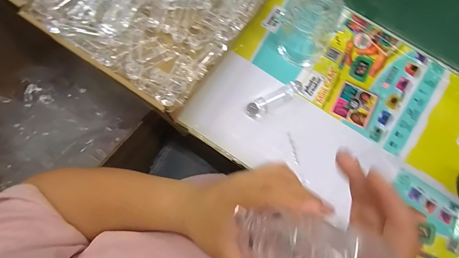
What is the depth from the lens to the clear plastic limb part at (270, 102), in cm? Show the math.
Edge pixels: (247, 115), (301, 82)
Physical size across the view ≈ 10.0 cm
Apparent size = √((301 - 247)² + (115 - 82)²) = 63 px
Focal length ≈ 280 px
Distance from the camera = focal length · physical size / apparent size = 280 · 10.0 / 63 = 44.4 cm
